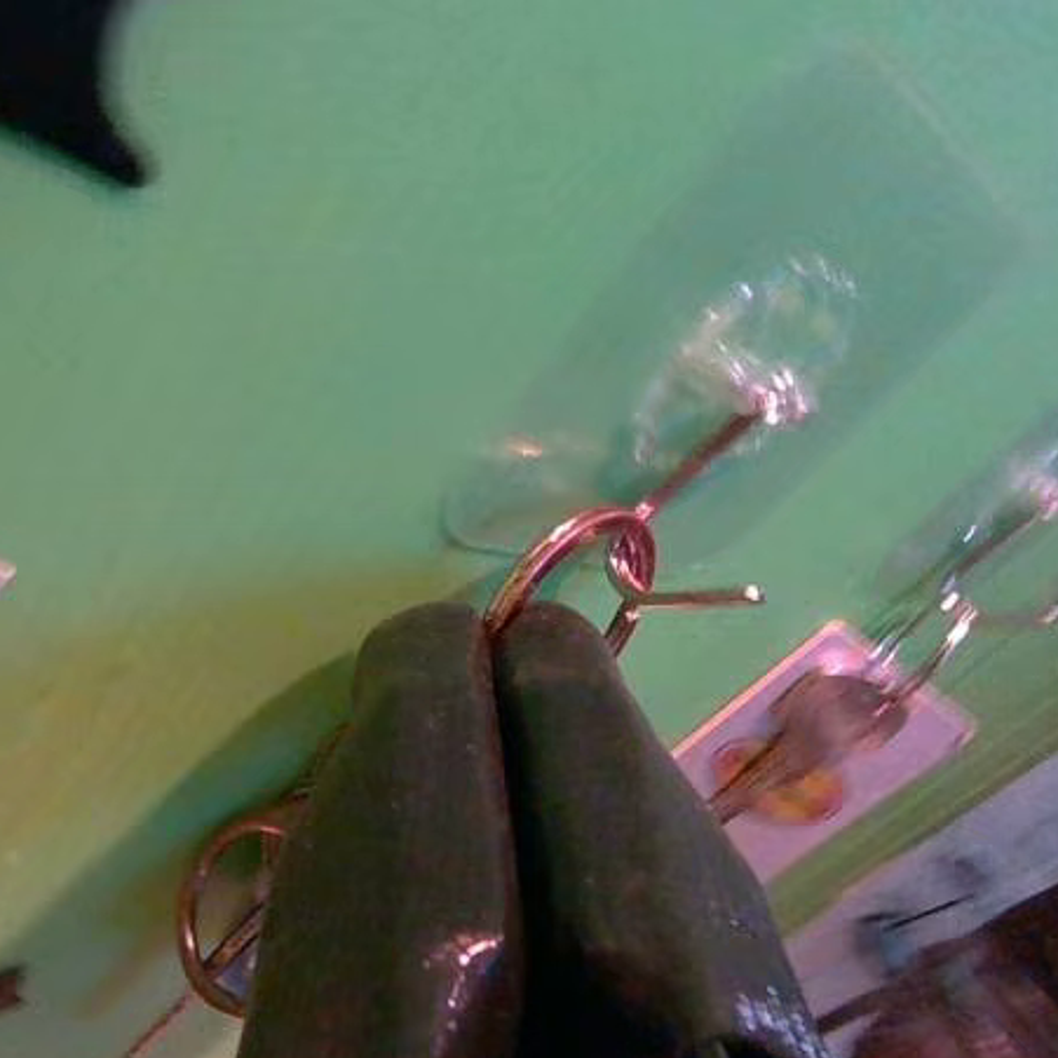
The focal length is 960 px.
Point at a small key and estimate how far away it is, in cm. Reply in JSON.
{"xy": [831, 716], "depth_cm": 18.4}
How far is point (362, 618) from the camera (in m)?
0.109
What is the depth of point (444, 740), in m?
0.075
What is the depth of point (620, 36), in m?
0.074
